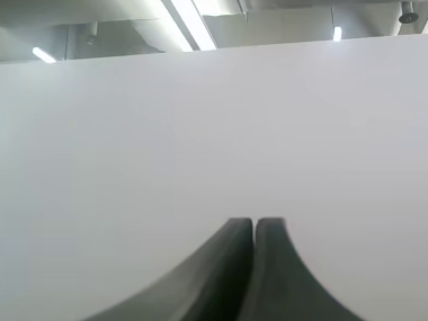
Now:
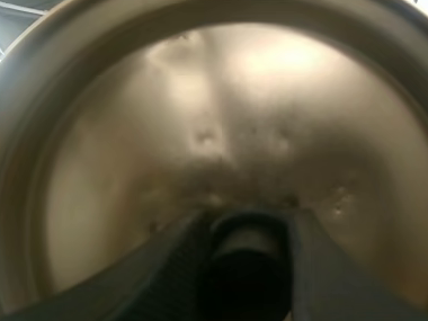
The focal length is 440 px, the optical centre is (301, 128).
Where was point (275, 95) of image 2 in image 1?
out of view
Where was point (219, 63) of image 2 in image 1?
out of view
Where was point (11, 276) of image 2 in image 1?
out of view
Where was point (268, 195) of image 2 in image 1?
out of view
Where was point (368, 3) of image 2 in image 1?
out of view
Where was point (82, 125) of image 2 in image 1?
out of view
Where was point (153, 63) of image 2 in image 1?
out of view
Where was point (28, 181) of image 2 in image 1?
out of view
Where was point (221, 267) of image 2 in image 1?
out of view
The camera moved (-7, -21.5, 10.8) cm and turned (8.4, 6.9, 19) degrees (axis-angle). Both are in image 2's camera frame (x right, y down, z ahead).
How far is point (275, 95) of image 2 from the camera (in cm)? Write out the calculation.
Match in image 1: out of view, so can't triangulate
Estimated depth ≈ 13.5 cm
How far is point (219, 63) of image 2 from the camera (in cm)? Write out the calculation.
Match in image 1: out of view, so can't triangulate
Estimated depth ≈ 13.4 cm
